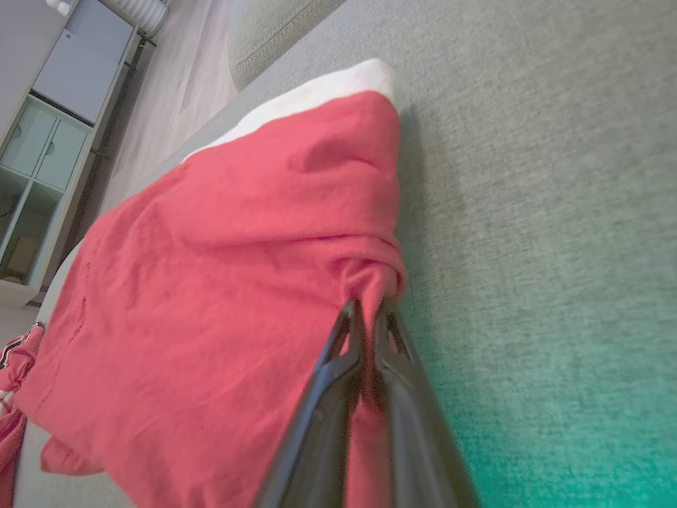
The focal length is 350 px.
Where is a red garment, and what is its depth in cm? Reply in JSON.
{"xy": [221, 267], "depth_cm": 12.9}
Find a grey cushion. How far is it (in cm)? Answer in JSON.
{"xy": [268, 22], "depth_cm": 38.9}
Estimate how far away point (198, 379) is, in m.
0.112
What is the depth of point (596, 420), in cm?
8.0
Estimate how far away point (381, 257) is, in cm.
9.8
